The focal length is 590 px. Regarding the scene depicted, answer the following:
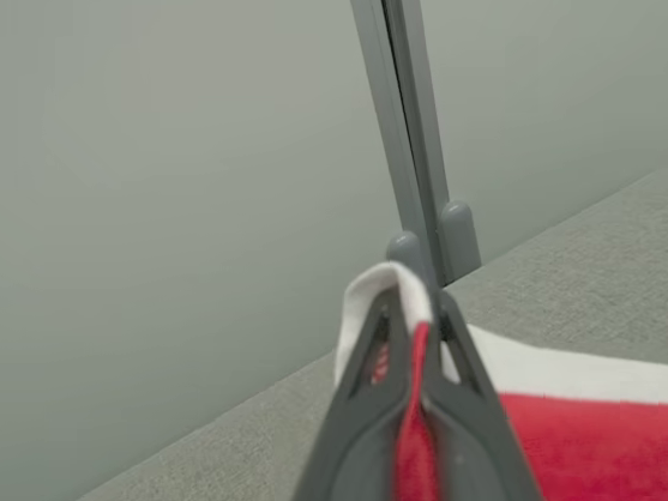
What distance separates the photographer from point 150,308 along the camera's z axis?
51.8 centimetres

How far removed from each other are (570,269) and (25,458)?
1.527 ft

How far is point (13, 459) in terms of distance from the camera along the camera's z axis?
513 mm

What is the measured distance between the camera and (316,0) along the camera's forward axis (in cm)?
44.4

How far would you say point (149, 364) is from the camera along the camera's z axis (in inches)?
21.06

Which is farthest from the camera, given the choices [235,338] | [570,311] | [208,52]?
[235,338]

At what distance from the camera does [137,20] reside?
1.428 feet

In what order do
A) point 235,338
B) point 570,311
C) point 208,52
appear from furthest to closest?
point 235,338 → point 208,52 → point 570,311

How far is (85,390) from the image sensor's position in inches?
20.46

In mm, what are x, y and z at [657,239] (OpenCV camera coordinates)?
(181, -7, 306)

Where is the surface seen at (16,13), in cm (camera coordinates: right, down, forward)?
(-20.2, -15.2, 40.8)

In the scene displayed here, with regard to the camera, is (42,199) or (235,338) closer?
(42,199)

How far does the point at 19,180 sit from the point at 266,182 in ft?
0.57

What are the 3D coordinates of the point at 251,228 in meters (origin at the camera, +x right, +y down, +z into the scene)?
(-0.069, -0.018, 0.519)

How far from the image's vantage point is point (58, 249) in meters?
0.47

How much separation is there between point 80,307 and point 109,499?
265mm

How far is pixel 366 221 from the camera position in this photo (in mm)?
537

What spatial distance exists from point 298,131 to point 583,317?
0.29 meters

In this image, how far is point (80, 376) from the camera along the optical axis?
51.4 cm

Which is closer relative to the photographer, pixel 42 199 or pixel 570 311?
pixel 570 311

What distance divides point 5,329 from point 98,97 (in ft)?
0.62

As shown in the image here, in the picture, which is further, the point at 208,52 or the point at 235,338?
the point at 235,338

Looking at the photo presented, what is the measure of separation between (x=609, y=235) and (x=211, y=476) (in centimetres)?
24.7
